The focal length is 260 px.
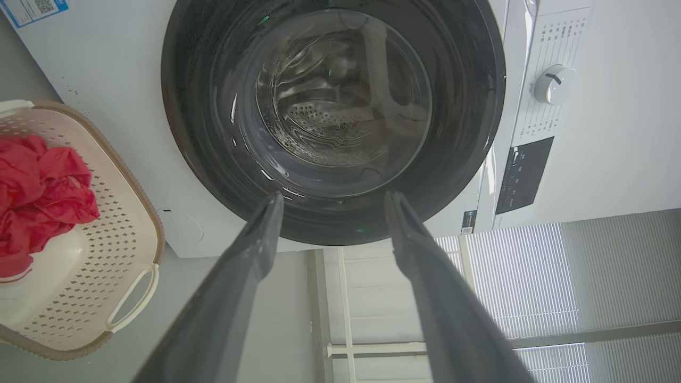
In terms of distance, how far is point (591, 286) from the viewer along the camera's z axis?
155.7 cm

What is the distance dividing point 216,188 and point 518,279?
6.403 feet

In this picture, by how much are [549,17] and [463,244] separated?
1.660 m

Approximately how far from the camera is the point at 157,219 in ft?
1.517

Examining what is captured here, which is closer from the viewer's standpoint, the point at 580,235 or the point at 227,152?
the point at 227,152

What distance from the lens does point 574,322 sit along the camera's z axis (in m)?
1.560

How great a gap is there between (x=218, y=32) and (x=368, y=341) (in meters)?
2.064

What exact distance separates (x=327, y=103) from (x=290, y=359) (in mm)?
1406

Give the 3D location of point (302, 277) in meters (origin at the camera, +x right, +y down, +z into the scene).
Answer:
(-0.230, 0.614, 1.711)

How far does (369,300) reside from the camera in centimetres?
198.1

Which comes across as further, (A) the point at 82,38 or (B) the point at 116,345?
(B) the point at 116,345

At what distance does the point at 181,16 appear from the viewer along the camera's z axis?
0.325m

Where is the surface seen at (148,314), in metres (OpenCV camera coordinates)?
(-0.431, 0.297, 0.581)

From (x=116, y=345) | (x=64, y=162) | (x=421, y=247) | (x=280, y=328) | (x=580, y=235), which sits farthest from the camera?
(x=580, y=235)

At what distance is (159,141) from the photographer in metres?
0.464

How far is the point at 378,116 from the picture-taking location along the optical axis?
45.9 cm

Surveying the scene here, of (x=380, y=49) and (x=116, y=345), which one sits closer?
(x=380, y=49)

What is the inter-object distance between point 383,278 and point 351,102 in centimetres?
180.3

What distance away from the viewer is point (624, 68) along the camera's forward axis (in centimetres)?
39.1

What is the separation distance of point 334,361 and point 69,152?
2.050 meters

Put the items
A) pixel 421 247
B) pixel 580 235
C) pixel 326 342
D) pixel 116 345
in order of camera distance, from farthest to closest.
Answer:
pixel 326 342 → pixel 580 235 → pixel 116 345 → pixel 421 247

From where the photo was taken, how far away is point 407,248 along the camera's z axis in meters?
0.078

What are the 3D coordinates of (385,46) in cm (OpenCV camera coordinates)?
(7.1, -20.3, 38.1)
